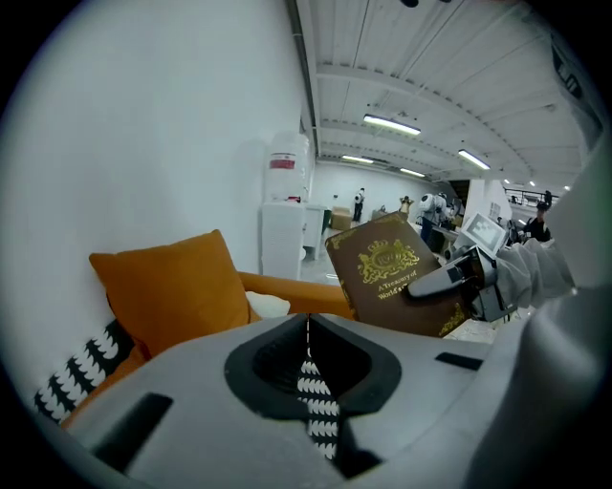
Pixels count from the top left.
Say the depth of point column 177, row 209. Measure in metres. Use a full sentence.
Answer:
The z-distance from the camera to point column 177, row 209 is 0.346 m.
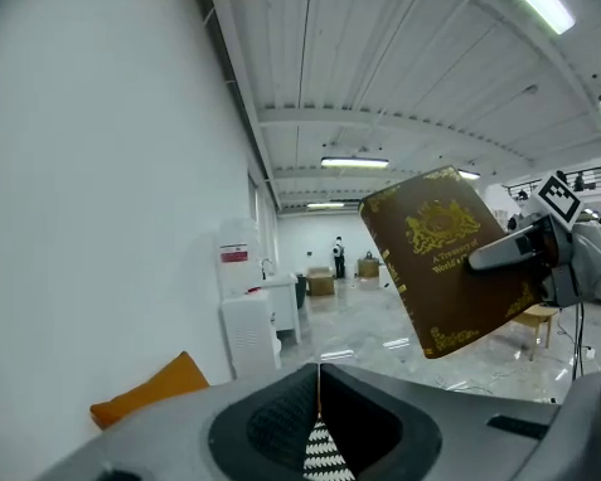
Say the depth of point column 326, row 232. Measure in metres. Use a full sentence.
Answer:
The z-distance from the camera to point column 326, row 232 is 5.082 m.
